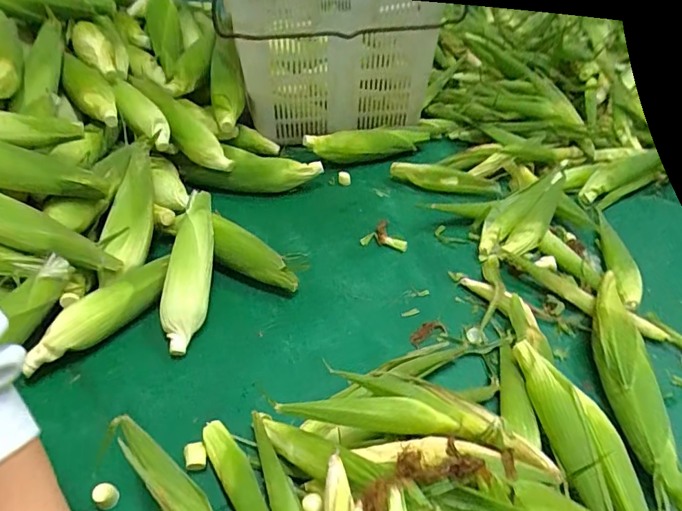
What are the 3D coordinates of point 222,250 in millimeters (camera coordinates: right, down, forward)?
(-185, -8, 735)

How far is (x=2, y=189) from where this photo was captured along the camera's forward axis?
2.177 feet

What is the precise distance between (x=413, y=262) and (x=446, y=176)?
0.250 m

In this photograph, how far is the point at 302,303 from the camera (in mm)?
727

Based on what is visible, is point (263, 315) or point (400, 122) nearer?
point (263, 315)

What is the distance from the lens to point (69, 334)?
0.623 meters

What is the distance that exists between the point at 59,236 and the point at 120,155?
0.207 meters

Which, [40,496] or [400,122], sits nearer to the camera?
[40,496]

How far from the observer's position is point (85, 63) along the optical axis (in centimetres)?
86.4

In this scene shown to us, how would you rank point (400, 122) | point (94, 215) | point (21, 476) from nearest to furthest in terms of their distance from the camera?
point (21, 476) < point (94, 215) < point (400, 122)

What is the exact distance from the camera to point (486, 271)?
0.790 metres

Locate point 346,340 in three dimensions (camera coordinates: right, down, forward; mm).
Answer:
(7, 121, 671)

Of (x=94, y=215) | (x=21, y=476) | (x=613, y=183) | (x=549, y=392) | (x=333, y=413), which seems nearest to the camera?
(x=21, y=476)

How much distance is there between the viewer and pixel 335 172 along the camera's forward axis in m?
0.968

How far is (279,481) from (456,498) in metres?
0.177

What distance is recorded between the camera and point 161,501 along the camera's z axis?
423 millimetres

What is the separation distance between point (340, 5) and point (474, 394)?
1082 mm

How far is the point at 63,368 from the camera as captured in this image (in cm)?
62.0

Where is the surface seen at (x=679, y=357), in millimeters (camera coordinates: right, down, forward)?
(477, 144, 664)

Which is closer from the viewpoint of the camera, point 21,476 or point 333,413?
point 21,476

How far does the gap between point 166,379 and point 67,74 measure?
0.623 meters

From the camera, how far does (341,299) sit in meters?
0.732

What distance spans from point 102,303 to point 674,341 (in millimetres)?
815
